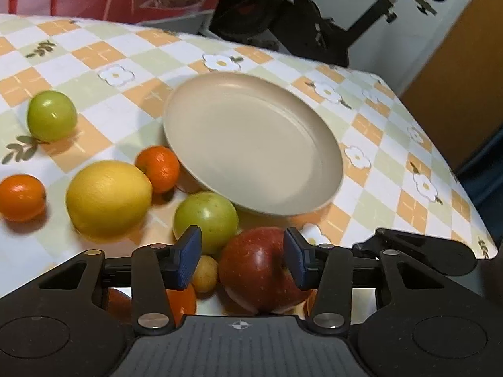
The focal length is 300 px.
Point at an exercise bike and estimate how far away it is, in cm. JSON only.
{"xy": [252, 6], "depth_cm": 125.4}
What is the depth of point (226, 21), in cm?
136.0
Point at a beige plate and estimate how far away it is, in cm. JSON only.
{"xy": [243, 135], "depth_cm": 31.9}
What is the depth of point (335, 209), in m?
0.303
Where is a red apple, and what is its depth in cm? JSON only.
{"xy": [254, 277], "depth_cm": 16.1}
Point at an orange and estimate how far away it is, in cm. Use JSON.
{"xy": [20, 196], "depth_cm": 16.4}
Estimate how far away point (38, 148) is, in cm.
22.3
